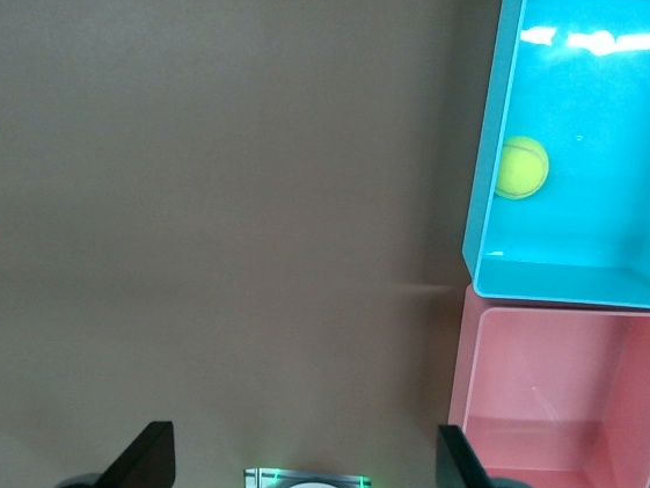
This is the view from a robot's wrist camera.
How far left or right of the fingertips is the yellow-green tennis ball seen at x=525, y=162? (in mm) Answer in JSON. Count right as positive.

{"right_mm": 216}

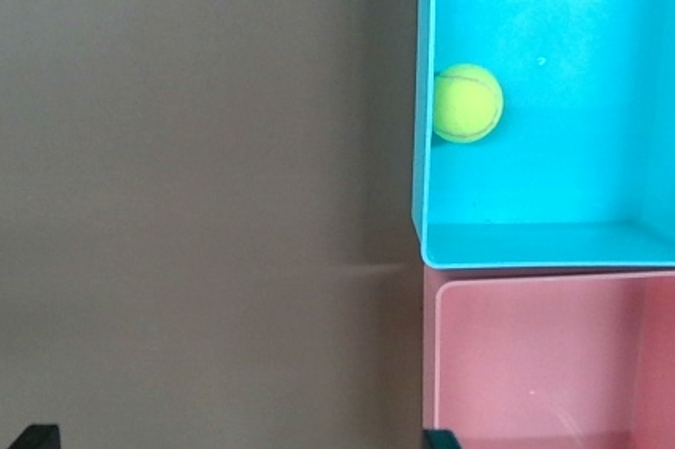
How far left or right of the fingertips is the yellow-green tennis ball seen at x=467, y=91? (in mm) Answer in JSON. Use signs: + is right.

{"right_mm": 171}

